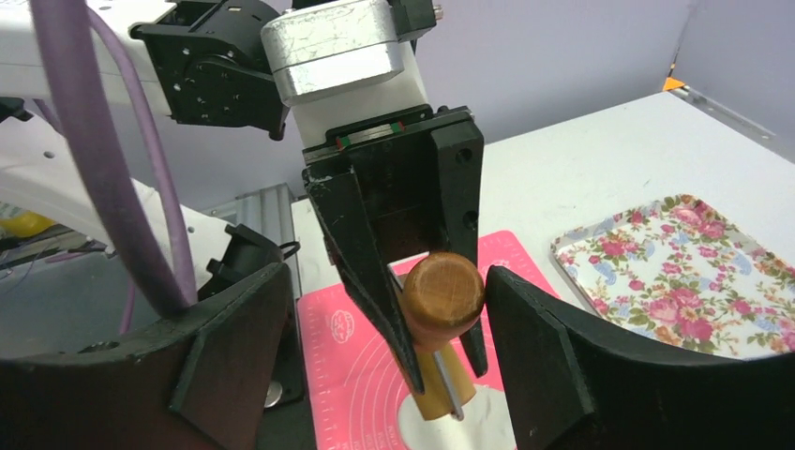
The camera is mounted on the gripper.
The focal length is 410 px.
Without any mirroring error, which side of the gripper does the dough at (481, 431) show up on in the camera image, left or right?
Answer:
right
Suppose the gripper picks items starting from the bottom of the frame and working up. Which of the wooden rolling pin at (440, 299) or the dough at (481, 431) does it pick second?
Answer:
the wooden rolling pin
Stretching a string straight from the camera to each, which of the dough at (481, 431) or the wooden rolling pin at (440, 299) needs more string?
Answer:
the dough
